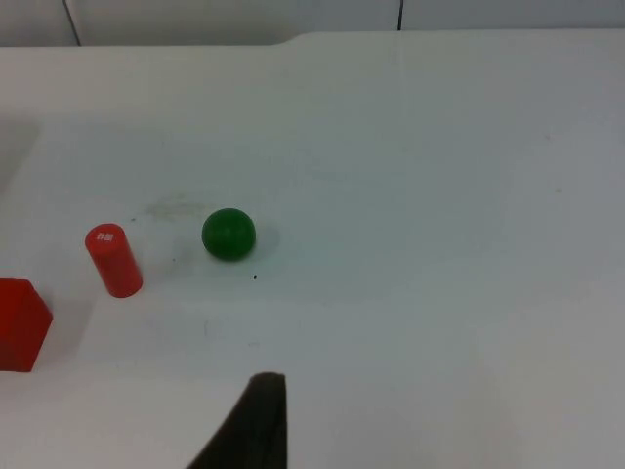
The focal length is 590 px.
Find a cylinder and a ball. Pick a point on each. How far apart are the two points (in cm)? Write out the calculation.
Cylinder: pixel (115, 260), depth ~ 43.9 cm
Ball: pixel (229, 234), depth ~ 47.3 cm
Difference in the image plane ~ 8.1 cm
Depth difference = 47.3 - 43.9 = 3.4 cm
Total distance = sqrt(difference in the image plane**2 + depth difference**2) = sqrt(8.1**2 + 3.4**2) = 8.8 cm
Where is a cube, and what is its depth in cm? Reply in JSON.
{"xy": [20, 324], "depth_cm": 41.5}
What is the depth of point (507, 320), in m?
0.456
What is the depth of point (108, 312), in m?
0.465
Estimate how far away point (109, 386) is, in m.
0.424
